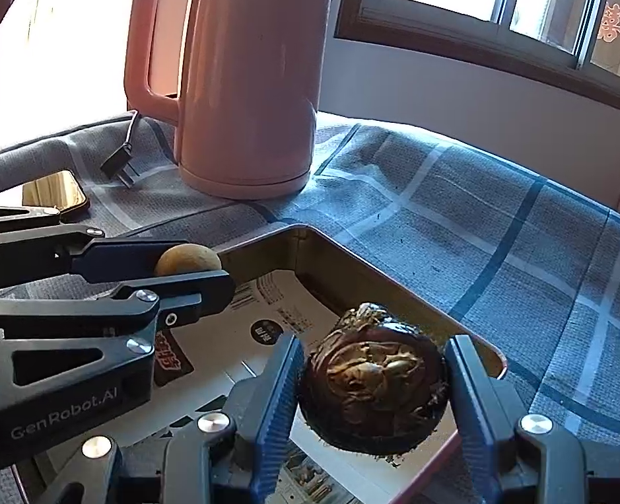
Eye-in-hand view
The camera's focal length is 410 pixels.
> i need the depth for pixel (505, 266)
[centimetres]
30.2 cm
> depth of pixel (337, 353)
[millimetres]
111 mm
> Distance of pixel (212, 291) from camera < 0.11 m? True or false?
false
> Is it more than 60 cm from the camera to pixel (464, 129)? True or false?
true
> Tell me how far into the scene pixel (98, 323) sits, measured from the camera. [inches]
4.2 in
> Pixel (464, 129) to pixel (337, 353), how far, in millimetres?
1359 mm
